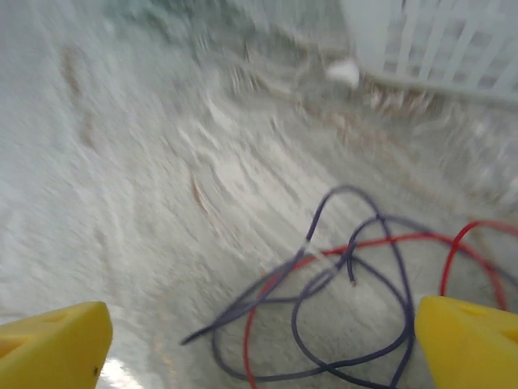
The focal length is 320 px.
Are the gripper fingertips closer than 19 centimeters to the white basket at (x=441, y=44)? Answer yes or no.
Yes.
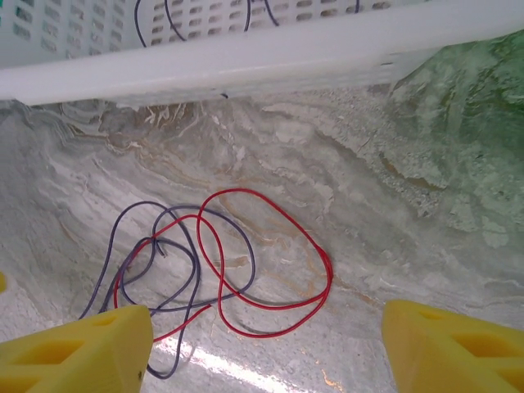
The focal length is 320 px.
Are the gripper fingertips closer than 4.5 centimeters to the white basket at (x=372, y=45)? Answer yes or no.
No.
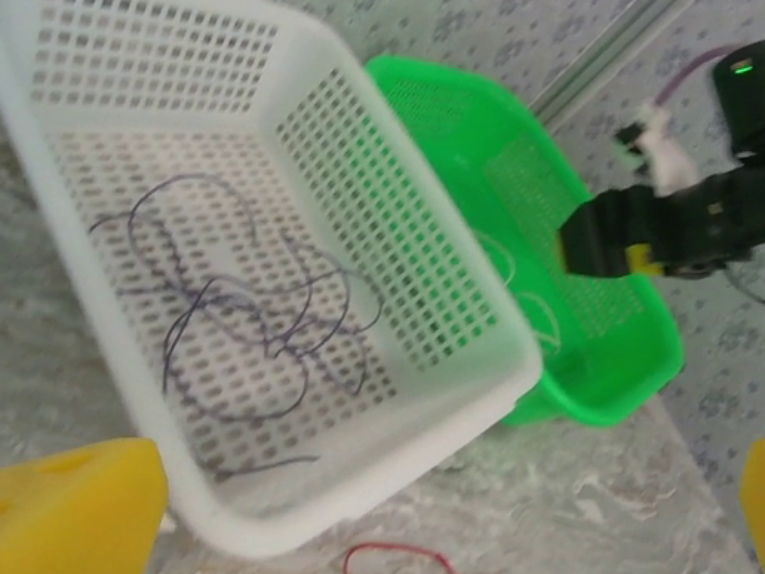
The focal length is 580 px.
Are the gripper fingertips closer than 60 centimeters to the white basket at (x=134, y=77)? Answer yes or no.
Yes.
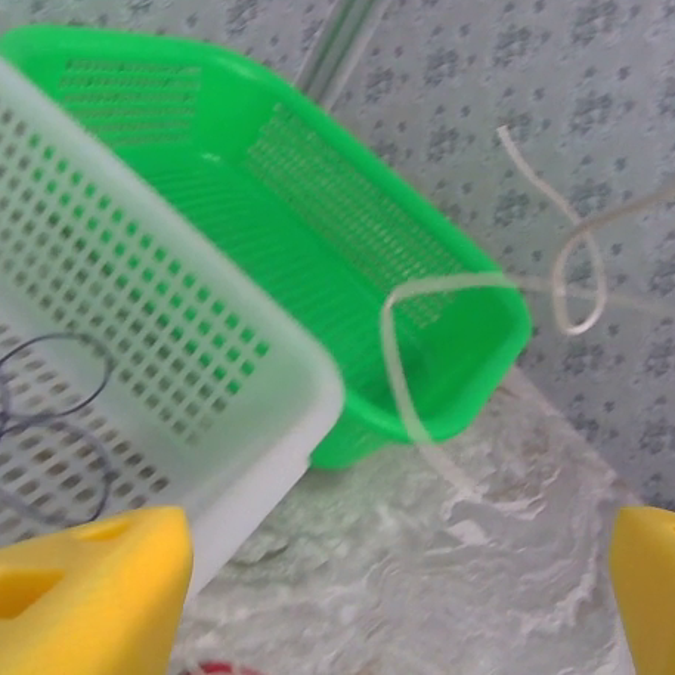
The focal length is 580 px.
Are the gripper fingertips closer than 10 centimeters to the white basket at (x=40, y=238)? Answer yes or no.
No.
